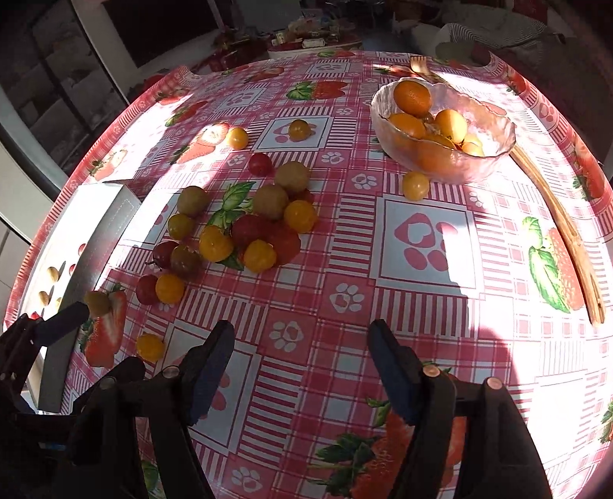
Q1. Which one is farther, camera-wise: the spot at pixel (321, 162) or the spot at pixel (334, 60)?
A) the spot at pixel (334, 60)
B) the spot at pixel (321, 162)
A1. A)

Q2. Looking at this photo, is the spot at pixel (409, 96) or the spot at pixel (201, 337) farther from where the picture was taken?
A) the spot at pixel (201, 337)
B) the spot at pixel (409, 96)
A2. B)

Q3. What's the depth of the spot at pixel (416, 216) in this frame?
A) 31.5 centimeters
B) 65.5 centimeters
C) 7.3 centimeters
D) 15.2 centimeters
A3. D)

Q4. Estimate the distance from the camera to the spot at pixel (281, 294).
A) 4.6 centimeters
B) 14.0 centimeters
C) 2.6 centimeters
D) 8.0 centimeters
A4. B)

Q5. I need to know if the spot at pixel (355, 252) is closer than 21 centimeters to the camera.
A) No
B) Yes
A5. B)

Q6. Estimate the real-world distance between the spot at pixel (281, 294) and the spot at pixel (334, 60).
A) 46.6 centimeters
B) 24.7 centimeters
A6. A)

